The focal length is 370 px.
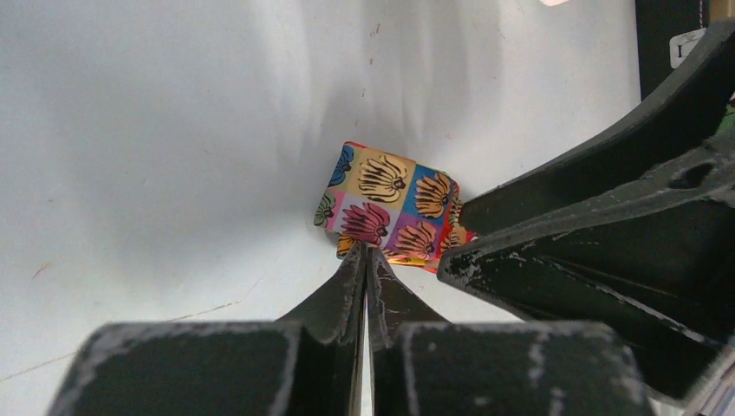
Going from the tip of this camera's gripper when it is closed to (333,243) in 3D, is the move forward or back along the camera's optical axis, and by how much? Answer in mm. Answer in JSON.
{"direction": "forward", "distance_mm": 19}

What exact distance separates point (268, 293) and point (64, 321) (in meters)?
0.065

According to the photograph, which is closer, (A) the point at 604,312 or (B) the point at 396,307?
(B) the point at 396,307

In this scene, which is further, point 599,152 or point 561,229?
point 599,152

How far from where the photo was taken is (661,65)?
0.330 metres

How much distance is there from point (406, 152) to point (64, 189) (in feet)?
0.455

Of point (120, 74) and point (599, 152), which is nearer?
point (120, 74)

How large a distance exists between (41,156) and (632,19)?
433 mm

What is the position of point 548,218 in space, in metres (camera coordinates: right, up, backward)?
(0.057, -0.003, -0.118)

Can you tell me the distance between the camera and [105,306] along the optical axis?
0.121m

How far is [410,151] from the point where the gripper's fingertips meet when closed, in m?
0.068

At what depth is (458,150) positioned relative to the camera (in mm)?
212

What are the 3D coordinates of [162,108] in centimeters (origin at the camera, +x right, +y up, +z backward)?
(-7.1, 3.4, -12.7)

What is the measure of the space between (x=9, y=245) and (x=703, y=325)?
7.78 inches

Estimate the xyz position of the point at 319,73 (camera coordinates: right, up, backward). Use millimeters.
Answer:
(-22, 59, -160)

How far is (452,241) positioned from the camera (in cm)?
16.5

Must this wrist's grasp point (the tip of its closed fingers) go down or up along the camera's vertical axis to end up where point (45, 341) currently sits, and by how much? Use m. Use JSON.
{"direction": "down", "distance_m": 0.023}

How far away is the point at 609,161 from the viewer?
0.148 m

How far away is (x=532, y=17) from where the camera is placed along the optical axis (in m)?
0.248

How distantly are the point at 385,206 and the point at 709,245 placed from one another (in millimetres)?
99

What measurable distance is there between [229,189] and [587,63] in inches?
11.46

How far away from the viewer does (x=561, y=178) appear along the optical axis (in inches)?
6.20

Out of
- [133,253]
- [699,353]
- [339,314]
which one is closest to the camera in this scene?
[339,314]

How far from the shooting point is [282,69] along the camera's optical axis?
15.1 centimetres

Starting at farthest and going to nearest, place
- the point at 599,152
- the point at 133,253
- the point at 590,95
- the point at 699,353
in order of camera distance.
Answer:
the point at 590,95 → the point at 599,152 → the point at 133,253 → the point at 699,353

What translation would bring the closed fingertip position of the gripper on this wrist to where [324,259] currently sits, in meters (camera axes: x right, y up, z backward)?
(-0.018, -0.005, -0.017)

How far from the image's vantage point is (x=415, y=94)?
19.2 cm
